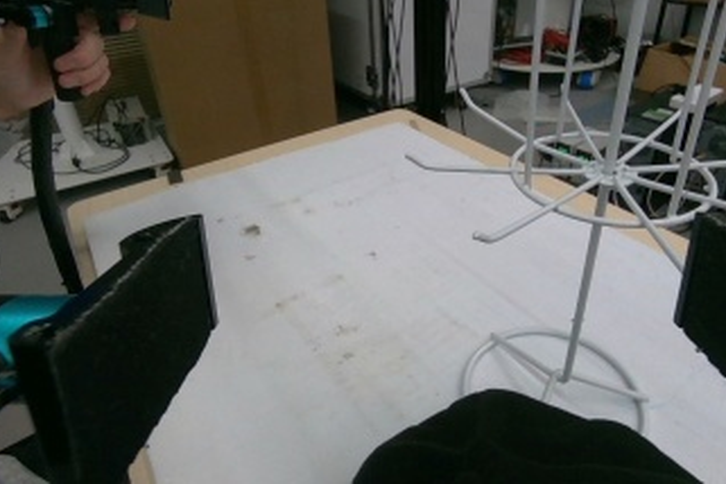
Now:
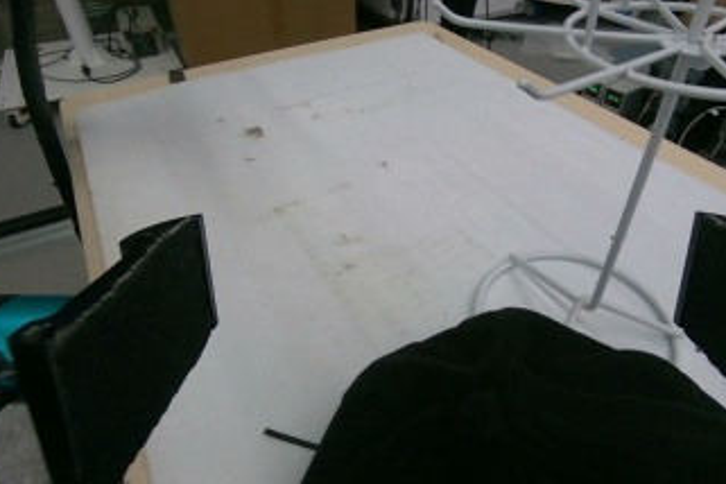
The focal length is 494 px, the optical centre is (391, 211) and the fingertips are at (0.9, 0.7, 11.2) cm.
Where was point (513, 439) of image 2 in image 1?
out of view
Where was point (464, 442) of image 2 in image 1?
out of view
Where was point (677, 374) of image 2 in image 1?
[638, 439]
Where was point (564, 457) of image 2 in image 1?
out of view
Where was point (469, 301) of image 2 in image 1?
[458, 381]
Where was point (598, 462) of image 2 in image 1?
out of view
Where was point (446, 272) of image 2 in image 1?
[436, 354]
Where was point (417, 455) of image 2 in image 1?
out of view
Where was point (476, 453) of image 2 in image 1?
out of view
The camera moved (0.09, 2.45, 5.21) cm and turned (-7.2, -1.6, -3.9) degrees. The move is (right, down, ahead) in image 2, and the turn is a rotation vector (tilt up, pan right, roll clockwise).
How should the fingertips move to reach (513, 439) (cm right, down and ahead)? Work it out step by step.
Match in image 1: out of view, so can't triangulate
Depth: about 16.5 cm
Right of the camera = (x - centre x) * depth / focal length = (513 - 391) * 16.5 / 494 = 4.1 cm
Down from the camera = (y - centre y) * depth / focal length = (439 - 211) * 16.5 / 494 = 7.6 cm
Offset = (right, down, depth) - fingertips = (4.1, 7.6, 16.5) - (0.9, 0.7, 11.2) = (3.2, 6.9, 5.3) cm
Between the fingers? no
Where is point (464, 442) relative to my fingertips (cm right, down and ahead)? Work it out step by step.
Match in image 1: out of view, so can't triangulate
Depth: about 17.3 cm
Right of the camera = (x - centre x) * depth / focal length = (464 - 391) * 17.3 / 494 = 2.6 cm
Down from the camera = (y - centre y) * depth / focal length = (442 - 211) * 17.3 / 494 = 8.1 cm
Offset = (right, down, depth) - fingertips = (2.6, 8.1, 17.3) - (0.9, 0.7, 11.2) = (1.7, 7.4, 6.1) cm
Between the fingers? no
